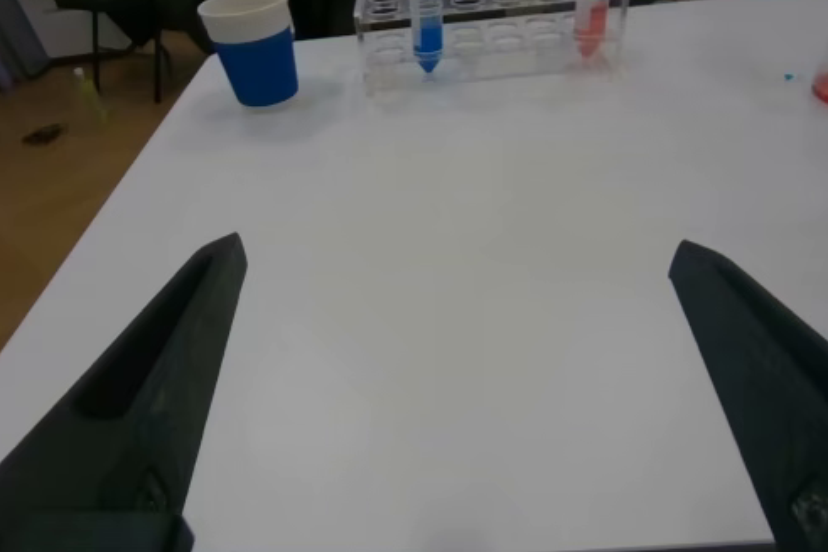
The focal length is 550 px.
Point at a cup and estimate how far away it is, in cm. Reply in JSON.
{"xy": [245, 16], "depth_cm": 43.6}
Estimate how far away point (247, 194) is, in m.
0.408
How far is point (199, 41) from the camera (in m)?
2.364
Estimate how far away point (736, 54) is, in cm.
50.1
